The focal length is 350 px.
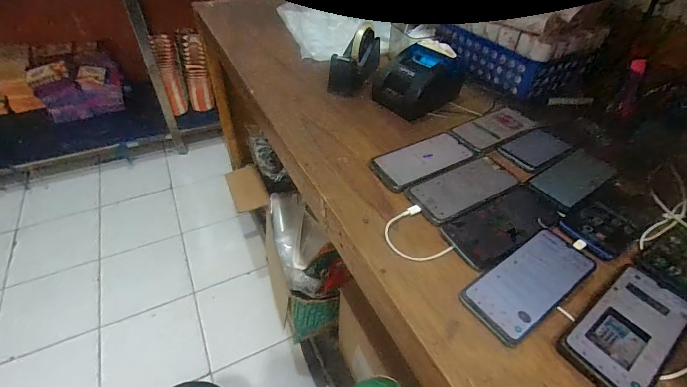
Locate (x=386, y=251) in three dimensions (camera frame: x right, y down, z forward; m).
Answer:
(0.055, 0.074, 0.446)

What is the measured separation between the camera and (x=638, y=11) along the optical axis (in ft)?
2.25

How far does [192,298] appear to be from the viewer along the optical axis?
1.22 m

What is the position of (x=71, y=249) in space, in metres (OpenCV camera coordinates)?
(-1.074, 0.220, 1.372)

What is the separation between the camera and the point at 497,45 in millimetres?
737

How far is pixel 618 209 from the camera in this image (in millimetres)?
498

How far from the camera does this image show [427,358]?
36.6 cm

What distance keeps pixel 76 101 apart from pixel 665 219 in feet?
7.29

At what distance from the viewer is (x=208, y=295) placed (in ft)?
4.02

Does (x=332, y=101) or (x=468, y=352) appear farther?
(x=332, y=101)

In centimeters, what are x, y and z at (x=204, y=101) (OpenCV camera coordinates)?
(-72.2, -47.8, 180.7)

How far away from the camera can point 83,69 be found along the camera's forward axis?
1.71 m

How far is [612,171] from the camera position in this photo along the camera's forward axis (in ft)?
1.85

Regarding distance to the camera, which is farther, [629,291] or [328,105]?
[328,105]

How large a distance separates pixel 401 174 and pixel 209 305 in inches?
37.26

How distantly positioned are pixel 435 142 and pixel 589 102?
0.34 m

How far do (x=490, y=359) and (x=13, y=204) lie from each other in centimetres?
195.2

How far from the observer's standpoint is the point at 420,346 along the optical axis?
373 mm

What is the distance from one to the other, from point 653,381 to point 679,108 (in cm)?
52.8

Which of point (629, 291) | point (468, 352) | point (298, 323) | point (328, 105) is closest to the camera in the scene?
point (468, 352)

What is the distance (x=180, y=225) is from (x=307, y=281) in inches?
35.19

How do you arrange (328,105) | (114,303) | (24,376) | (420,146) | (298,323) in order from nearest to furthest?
(420,146) → (328,105) → (298,323) → (24,376) → (114,303)

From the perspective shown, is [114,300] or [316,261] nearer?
[316,261]
